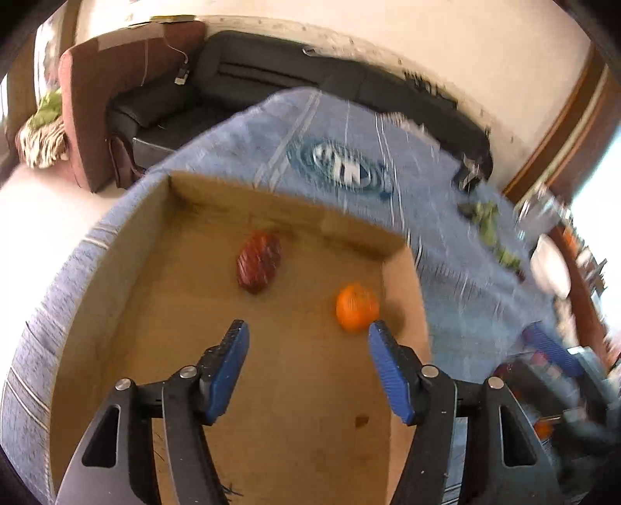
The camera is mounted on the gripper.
[INFO] real distance the long wrinkled red date located at [259, 256] to the small orange located at [356, 302]: 7.1 centimeters
[INFO] object width the small orange located at [356, 302]: 3.0 centimeters
[INFO] the cardboard box located at [309, 430] distance to camera: 11.7 centimeters
